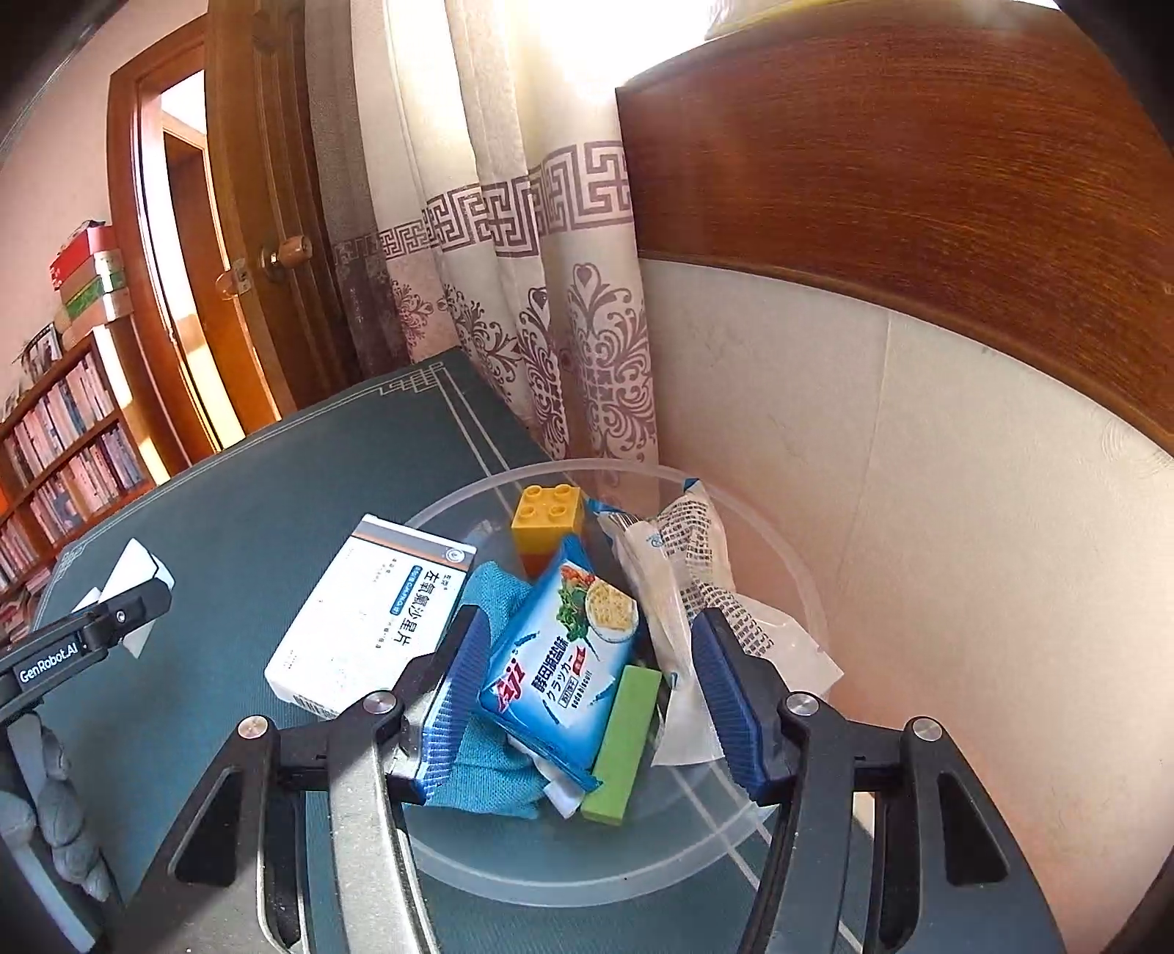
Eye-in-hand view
Is the breadth of the yellow brick at pixel (547, 514) smaller than 0.7 inches?
[A] Yes [B] No
B
Can you tell me whether the blue cracker packet at pixel (566, 661) or the white wrapper at pixel (690, 558) is closer to the camera?
[A] the white wrapper [B] the blue cracker packet
B
Which has the larger distance to the camera, the white medicine box at pixel (367, 610) or the green block at pixel (624, 742)?
[A] the green block [B] the white medicine box
B
